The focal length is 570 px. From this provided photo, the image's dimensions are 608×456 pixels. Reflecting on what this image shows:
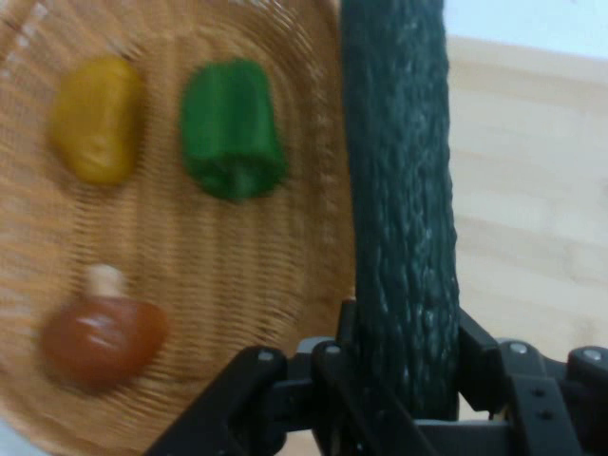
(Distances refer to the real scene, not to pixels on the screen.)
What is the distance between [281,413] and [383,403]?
0.032 metres

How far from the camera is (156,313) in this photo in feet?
1.225

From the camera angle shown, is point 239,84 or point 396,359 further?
point 239,84

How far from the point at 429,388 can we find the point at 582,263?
0.916 ft

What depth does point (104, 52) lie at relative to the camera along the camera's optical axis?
0.428m

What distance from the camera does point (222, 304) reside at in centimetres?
38.8

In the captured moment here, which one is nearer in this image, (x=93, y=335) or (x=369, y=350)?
(x=369, y=350)

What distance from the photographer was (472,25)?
426 mm

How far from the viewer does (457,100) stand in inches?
16.27

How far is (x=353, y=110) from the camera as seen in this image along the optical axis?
14.8 centimetres

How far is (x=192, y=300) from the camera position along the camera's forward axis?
389 millimetres

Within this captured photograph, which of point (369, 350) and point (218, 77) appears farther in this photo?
point (218, 77)

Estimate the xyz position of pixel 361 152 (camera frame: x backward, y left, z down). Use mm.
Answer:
(-147, -15, -19)

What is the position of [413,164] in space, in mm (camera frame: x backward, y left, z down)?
(-143, -27, -16)

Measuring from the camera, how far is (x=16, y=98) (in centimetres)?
40.1

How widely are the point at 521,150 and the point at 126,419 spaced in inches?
12.35

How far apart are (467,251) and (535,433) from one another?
0.301 metres

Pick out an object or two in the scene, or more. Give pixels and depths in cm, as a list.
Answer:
- cucumber (402, 191): 14.3 cm
- yellow pepper (97, 117): 37.7 cm
- green bell pepper (231, 128): 35.2 cm
- brown mushroom (99, 340): 34.3 cm
